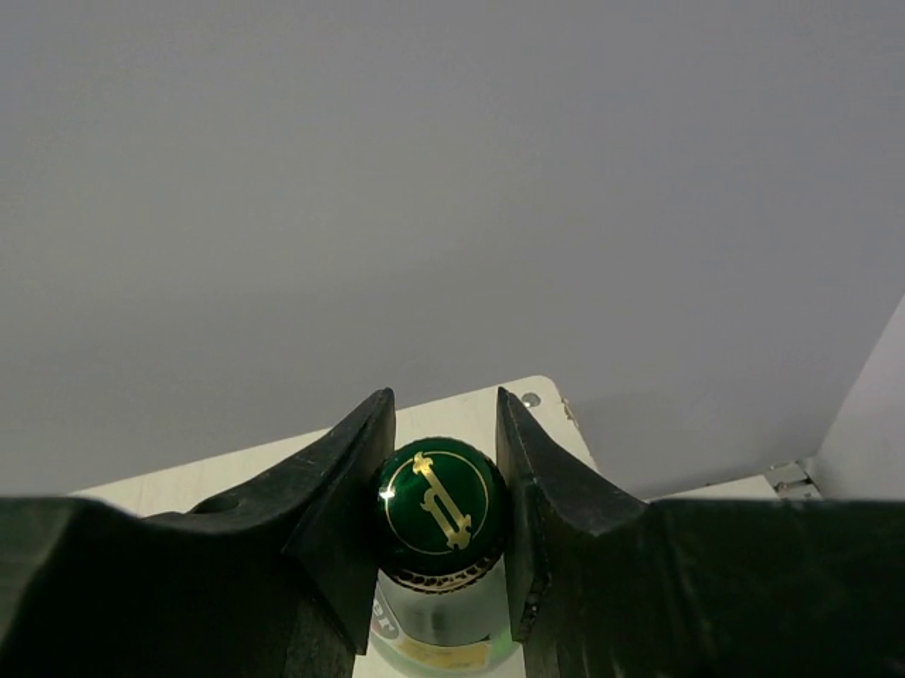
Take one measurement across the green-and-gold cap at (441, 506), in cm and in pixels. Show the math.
Physical size ≈ 2.9 cm
Endpoints: (441, 438), (441, 591)
Size in pixels = 591 - 438 = 153 px
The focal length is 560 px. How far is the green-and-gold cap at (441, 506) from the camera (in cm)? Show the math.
Distance = focal length × physical size / size in pixels = 560 × 2.9 / 153 = 10.6 cm
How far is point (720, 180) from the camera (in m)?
0.395
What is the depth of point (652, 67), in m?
0.331
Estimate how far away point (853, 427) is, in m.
0.614
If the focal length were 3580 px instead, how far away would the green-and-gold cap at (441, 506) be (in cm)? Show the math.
Distance = focal length × physical size / size in pixels = 3580 × 2.9 / 153 = 67.9 cm
